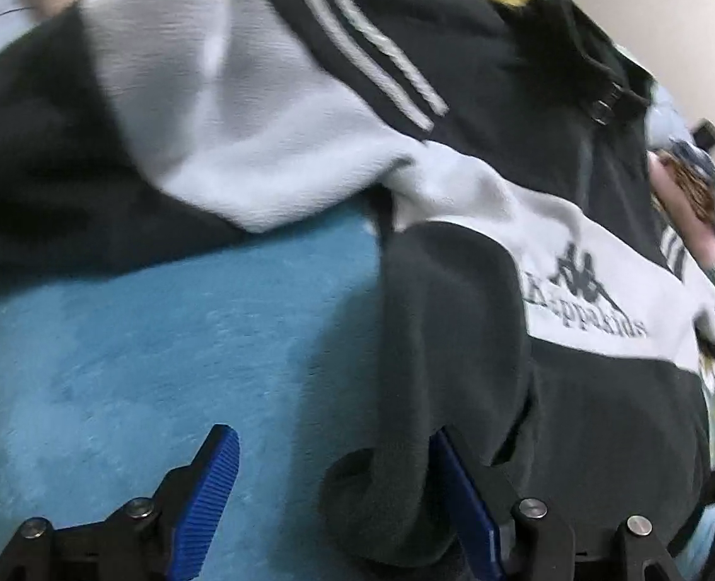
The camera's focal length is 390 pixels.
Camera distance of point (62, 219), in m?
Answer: ~0.121 meters.
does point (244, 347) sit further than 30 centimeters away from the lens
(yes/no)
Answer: No.
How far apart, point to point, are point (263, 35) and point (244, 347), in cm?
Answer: ~15.2 centimeters.
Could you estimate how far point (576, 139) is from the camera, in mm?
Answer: ~268 millimeters.
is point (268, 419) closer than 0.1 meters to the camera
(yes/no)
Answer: No.
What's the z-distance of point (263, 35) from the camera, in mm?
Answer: ~160 millimeters.
